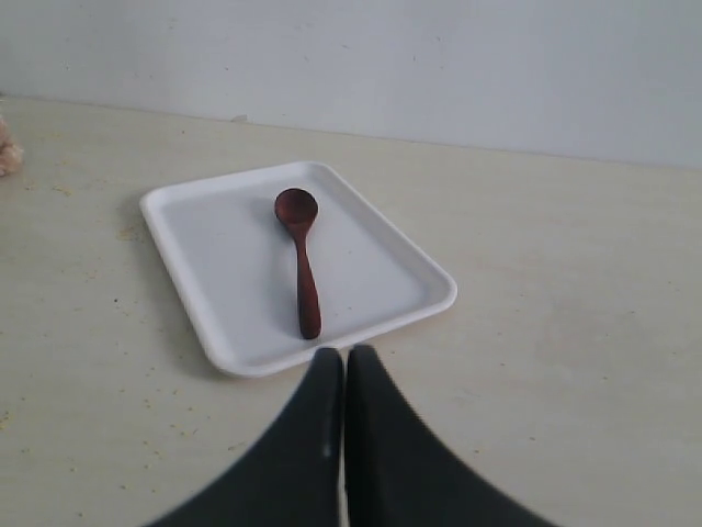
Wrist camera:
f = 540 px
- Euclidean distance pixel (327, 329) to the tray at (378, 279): 7.4 cm
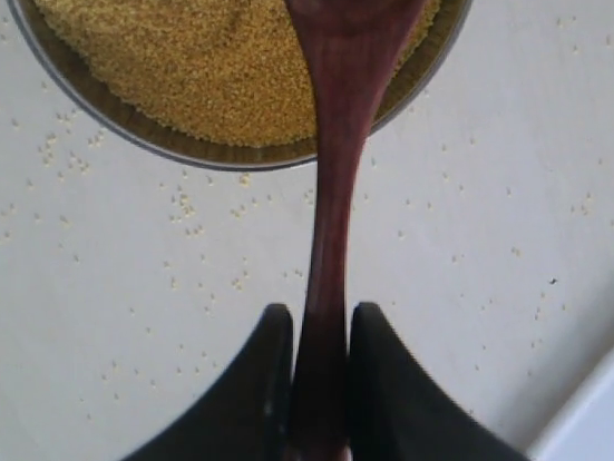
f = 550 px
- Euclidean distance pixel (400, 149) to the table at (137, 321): 14.4 cm
